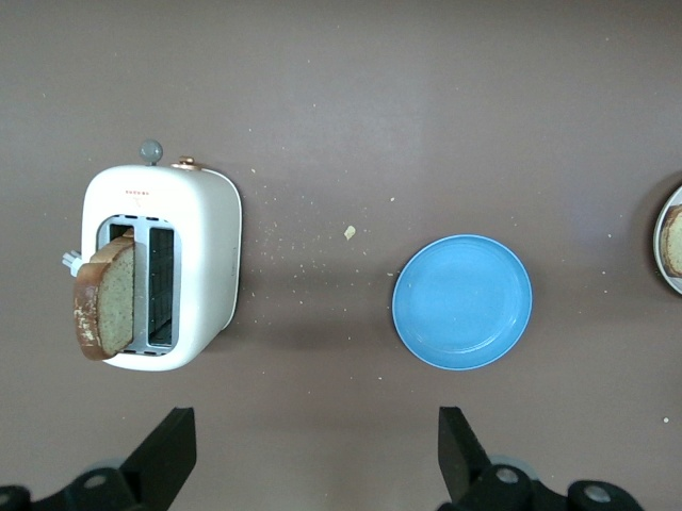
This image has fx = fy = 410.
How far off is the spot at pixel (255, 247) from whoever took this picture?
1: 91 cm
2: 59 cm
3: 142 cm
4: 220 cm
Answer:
2
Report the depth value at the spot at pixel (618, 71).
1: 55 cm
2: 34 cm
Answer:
1
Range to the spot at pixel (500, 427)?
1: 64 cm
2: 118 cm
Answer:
1
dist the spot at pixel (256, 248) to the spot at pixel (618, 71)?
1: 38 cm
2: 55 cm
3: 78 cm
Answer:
2
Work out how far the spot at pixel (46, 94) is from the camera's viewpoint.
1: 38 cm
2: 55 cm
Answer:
2
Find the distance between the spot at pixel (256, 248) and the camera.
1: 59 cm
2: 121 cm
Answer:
1
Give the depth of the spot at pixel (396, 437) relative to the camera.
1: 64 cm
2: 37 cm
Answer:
1
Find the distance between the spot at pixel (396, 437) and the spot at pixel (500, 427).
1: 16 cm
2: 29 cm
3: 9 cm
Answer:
1
